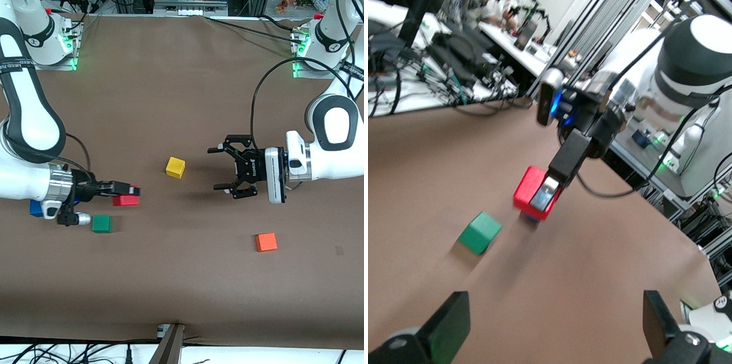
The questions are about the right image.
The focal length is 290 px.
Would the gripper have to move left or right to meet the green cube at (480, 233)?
left
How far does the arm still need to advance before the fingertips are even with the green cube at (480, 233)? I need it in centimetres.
approximately 35.4 centimetres
